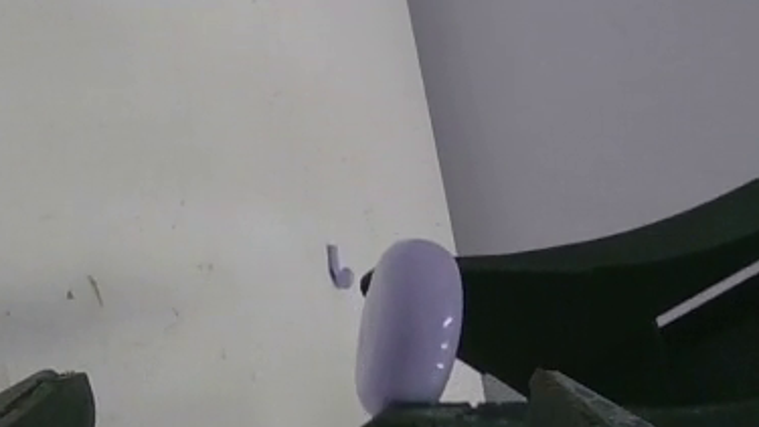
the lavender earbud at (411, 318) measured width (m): 0.026
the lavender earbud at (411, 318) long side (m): 0.043
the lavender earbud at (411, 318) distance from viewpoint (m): 0.195
